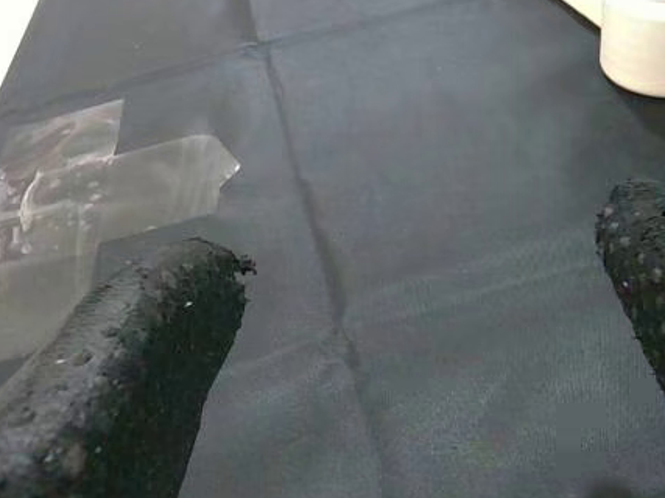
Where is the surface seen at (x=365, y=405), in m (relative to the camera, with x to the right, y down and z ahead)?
(0.009, 0.043, 0.178)

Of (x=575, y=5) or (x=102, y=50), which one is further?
(x=102, y=50)

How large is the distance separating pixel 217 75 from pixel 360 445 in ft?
0.700

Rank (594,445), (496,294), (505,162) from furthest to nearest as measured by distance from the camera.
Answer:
1. (505,162)
2. (496,294)
3. (594,445)

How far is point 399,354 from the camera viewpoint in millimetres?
186

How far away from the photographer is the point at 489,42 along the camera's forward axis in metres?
0.286

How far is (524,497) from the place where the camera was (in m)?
0.154

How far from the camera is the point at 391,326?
19.3cm

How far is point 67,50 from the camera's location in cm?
37.8

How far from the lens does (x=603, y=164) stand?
21.7 centimetres

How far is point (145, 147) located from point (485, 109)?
0.492 feet

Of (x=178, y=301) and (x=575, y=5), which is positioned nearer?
(x=178, y=301)

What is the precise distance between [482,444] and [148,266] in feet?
0.371

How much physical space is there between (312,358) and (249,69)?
0.583 ft

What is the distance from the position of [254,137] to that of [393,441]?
15.2cm

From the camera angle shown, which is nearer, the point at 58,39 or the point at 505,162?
the point at 505,162

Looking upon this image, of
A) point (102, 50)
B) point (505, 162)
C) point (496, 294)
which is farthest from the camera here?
point (102, 50)

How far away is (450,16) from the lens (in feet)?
1.014

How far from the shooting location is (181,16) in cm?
37.6

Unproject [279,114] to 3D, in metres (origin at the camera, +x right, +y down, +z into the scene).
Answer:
(-0.024, -0.060, 0.283)

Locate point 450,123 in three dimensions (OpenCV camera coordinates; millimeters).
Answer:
(47, -51, 251)

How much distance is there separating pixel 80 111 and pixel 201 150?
8.8 cm

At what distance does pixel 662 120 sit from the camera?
22.5cm
